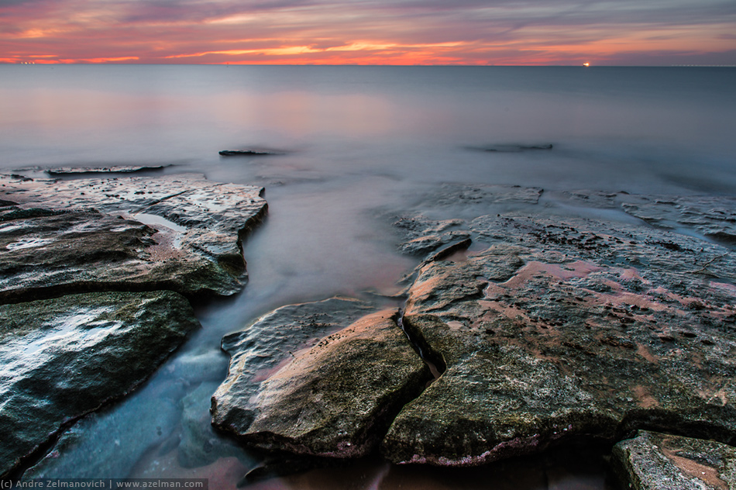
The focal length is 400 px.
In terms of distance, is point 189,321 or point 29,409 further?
point 189,321

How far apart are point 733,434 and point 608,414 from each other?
77 centimetres

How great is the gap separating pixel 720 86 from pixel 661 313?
228 feet

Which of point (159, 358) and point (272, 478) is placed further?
point (159, 358)

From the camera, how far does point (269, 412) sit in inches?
111

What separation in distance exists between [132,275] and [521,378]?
3.86 meters

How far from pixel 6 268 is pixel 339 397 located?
3.83 metres

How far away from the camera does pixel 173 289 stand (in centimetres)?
423

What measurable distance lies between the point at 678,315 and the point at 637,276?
876mm

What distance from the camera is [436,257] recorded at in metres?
5.33

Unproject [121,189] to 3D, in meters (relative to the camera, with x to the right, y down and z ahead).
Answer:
(-4.94, -1.11, 8.01)

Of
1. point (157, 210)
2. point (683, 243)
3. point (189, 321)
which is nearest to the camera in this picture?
point (189, 321)

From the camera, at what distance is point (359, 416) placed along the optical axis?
2631 mm

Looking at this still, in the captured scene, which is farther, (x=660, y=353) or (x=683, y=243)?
(x=683, y=243)

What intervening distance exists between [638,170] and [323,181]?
8655mm

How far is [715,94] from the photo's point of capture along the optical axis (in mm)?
38500

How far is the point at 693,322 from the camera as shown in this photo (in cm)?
353

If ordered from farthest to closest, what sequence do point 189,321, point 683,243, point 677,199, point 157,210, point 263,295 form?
point 677,199 > point 157,210 > point 683,243 > point 263,295 > point 189,321

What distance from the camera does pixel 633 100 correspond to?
33688mm

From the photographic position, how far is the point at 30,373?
116 inches

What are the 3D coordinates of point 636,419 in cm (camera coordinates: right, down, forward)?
(177, 115, 264)

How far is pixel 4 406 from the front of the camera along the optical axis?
105 inches

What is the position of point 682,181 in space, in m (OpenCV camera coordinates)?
(7.84, -1.58, 9.98)
